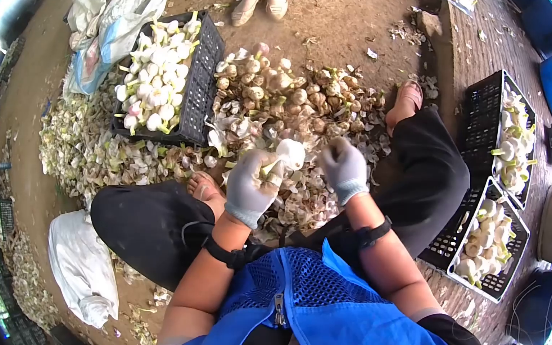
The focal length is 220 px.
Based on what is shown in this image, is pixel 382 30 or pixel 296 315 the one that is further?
pixel 382 30

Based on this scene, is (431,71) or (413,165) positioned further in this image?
(431,71)

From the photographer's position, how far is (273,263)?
0.305 meters

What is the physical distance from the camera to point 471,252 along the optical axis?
1.435ft

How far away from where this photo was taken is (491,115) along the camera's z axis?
0.453 m

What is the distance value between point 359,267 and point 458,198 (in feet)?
0.792

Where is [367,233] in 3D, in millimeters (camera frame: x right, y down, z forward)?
(152, 105, 338)

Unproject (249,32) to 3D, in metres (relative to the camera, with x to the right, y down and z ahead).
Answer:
(-0.121, -0.579, 0.781)

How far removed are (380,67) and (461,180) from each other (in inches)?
24.86

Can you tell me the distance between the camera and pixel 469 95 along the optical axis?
0.601m

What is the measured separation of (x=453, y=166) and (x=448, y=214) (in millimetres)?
96

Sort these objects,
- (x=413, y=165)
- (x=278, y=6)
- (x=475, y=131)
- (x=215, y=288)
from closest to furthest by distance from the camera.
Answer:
1. (x=215, y=288)
2. (x=413, y=165)
3. (x=475, y=131)
4. (x=278, y=6)

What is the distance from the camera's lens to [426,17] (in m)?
0.696

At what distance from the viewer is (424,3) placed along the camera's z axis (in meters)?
0.777

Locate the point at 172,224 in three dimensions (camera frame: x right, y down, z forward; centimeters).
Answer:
(-20.6, 10.3, 39.3)

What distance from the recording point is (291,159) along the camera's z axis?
364mm

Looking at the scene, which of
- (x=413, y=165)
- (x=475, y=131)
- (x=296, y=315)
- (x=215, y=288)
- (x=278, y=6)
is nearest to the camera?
(x=296, y=315)

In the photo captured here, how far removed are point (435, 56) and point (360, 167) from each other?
0.871m

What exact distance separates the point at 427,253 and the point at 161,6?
1.489 metres

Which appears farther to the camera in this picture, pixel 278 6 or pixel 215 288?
pixel 278 6

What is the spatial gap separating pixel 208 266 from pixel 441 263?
0.566 m

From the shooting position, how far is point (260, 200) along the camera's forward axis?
1.113 feet

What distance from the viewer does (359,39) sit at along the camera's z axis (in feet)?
2.509
